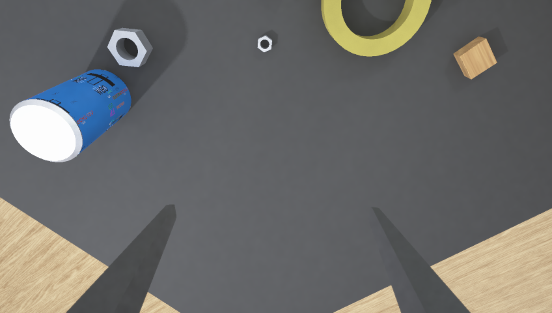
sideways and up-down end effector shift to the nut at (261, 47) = left 0.02 metres, then up 0.03 metres
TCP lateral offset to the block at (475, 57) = right 0.23 metres
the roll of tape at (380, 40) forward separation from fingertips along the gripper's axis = 0.25 metres
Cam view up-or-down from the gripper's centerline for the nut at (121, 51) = up
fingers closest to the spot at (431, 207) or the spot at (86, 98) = the spot at (86, 98)
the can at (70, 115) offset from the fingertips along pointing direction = 0.16 metres
